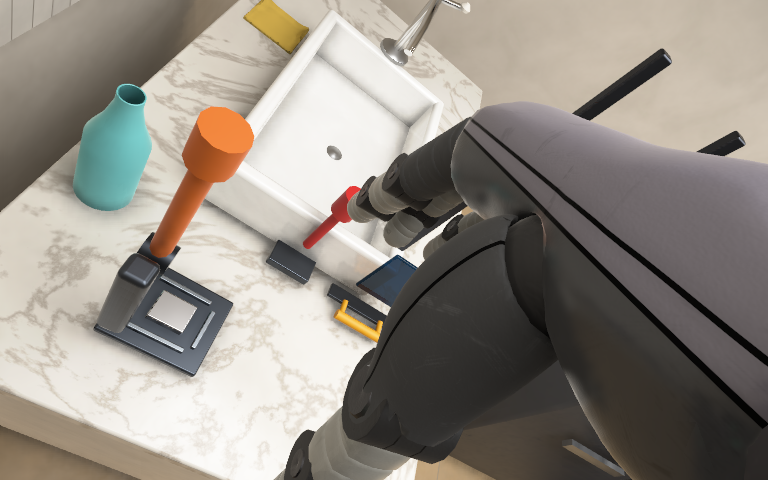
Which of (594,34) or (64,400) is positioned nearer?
(64,400)

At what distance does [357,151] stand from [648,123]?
2.157m

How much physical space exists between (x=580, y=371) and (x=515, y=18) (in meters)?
2.649

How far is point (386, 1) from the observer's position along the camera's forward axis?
2.443 m

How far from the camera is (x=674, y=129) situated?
2.590 m

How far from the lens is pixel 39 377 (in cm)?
61.4

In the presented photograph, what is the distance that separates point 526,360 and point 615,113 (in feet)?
9.605

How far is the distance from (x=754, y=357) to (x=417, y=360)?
5.1 cm

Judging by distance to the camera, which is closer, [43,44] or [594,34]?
[43,44]

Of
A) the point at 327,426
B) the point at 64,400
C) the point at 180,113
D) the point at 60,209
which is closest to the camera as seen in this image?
the point at 327,426

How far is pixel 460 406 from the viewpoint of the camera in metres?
0.085

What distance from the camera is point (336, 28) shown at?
119.6cm

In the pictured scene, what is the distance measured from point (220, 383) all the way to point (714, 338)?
792 millimetres

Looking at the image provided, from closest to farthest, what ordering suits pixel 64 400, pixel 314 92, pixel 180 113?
pixel 64 400
pixel 180 113
pixel 314 92

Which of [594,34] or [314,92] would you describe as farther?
[594,34]

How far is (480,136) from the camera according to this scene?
109 millimetres

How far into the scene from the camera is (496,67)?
256.6cm

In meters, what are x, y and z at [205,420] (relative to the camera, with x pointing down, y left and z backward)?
(0.279, 0.276, -0.708)

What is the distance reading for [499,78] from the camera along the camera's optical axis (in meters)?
2.609

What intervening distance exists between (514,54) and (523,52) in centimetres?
4.7

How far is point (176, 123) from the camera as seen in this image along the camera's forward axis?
91.6cm

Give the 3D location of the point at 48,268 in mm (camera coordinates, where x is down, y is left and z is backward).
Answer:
(42, 495, -676)

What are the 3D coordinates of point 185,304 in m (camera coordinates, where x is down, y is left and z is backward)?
(0.103, 0.317, -0.733)
